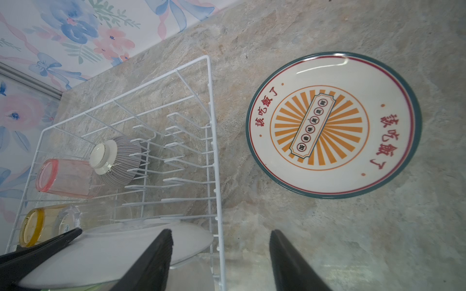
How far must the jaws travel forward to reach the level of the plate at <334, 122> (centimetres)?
about 15.5cm
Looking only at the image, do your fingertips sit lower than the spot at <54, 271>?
no
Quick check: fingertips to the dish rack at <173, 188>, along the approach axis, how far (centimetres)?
about 19.9cm
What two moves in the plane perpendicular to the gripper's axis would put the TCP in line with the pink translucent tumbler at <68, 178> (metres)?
left 0.310m, down 0.122m
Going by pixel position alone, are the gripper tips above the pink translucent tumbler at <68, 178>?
no
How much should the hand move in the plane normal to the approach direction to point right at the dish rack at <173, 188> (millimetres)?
left 92mm, down 135mm
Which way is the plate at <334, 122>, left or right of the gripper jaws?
right
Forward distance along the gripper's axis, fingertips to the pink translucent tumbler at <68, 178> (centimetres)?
about 21.5cm
